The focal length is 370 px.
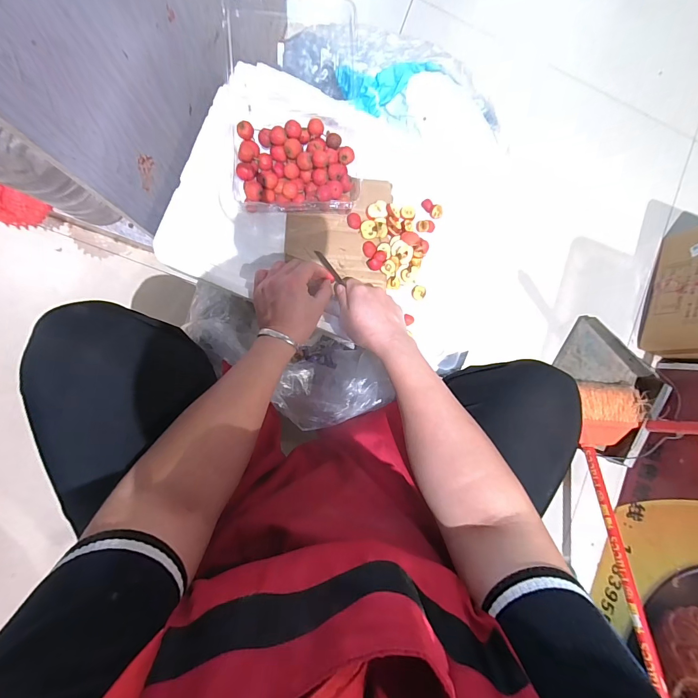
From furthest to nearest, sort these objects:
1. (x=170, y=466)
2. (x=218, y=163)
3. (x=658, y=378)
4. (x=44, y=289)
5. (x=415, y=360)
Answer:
(x=658, y=378), (x=44, y=289), (x=218, y=163), (x=415, y=360), (x=170, y=466)

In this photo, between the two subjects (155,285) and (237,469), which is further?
(155,285)

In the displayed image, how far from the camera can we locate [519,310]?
888 mm

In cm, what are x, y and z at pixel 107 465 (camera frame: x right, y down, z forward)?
(-22.2, 10.8, 33.7)

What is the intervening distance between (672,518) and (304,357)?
2.850ft

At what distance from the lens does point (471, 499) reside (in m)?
0.333

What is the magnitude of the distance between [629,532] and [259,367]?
968 mm

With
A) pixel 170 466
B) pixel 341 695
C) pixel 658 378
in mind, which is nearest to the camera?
pixel 341 695

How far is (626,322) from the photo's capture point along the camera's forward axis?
3.064ft

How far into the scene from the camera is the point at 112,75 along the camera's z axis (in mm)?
362

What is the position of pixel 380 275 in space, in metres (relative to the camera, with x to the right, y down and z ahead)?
(0.046, -0.108, 0.535)

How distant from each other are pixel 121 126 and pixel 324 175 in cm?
23.3

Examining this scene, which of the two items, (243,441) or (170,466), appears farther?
(243,441)

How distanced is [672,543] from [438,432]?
0.783 metres

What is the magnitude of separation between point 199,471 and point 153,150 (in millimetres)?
414

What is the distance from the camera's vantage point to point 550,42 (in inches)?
35.74

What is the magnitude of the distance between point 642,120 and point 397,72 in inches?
32.66

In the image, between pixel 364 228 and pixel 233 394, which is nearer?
pixel 233 394

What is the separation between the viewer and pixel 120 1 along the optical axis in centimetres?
33.9

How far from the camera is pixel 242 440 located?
36.5 centimetres

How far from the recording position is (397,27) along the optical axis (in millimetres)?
817

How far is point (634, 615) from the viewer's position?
2.209ft

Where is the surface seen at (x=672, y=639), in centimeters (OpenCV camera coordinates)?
(63.2, 56.8, 71.5)
